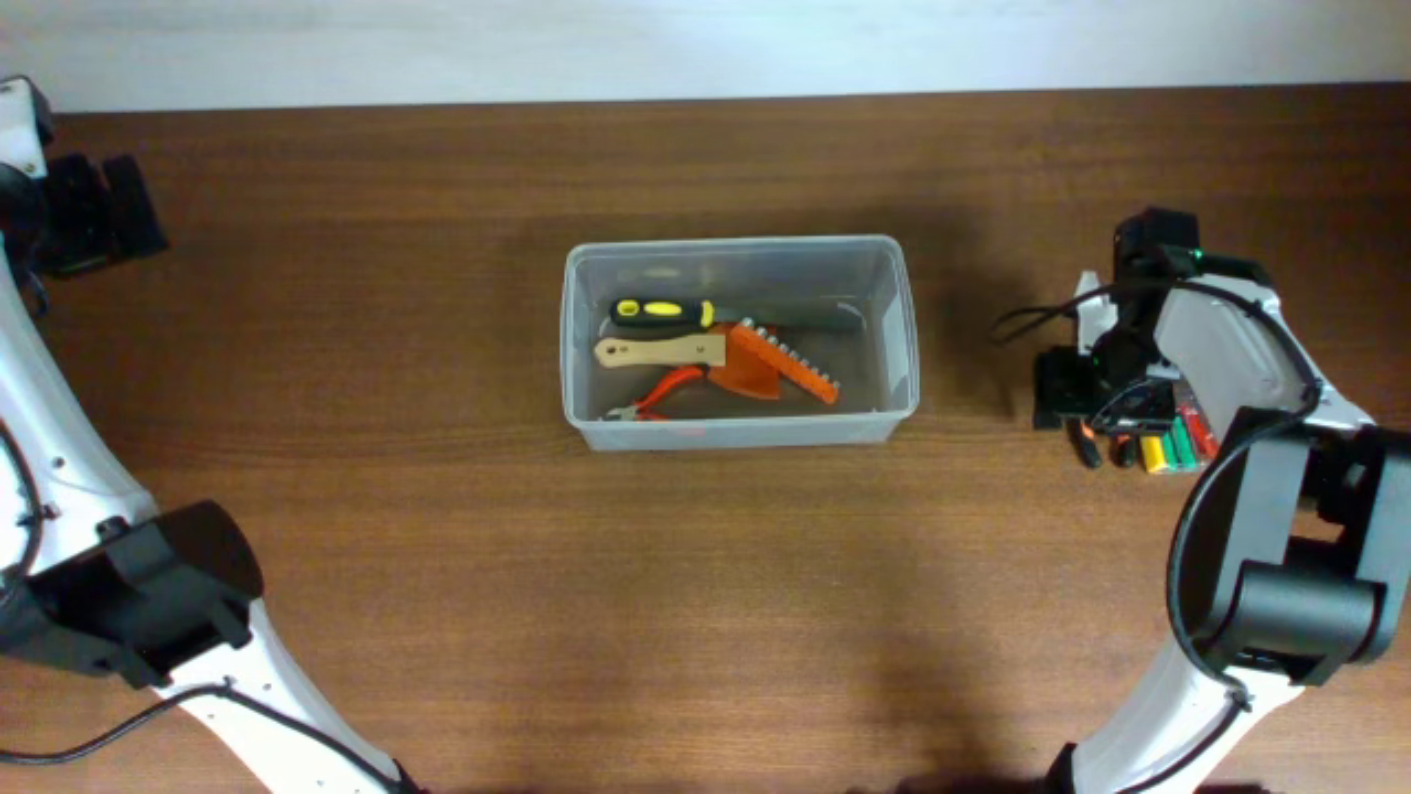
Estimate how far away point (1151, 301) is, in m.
0.698
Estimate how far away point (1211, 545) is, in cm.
52.0
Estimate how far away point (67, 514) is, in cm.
46.9
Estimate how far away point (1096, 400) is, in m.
0.830
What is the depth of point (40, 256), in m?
0.616
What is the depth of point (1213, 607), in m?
0.506
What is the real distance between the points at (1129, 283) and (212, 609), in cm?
61.8
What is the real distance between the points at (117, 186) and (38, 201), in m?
0.066
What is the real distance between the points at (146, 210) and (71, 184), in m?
0.044
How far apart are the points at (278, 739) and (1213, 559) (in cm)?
53.5
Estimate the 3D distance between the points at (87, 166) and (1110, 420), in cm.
77.4
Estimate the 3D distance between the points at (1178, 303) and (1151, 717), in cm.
26.3
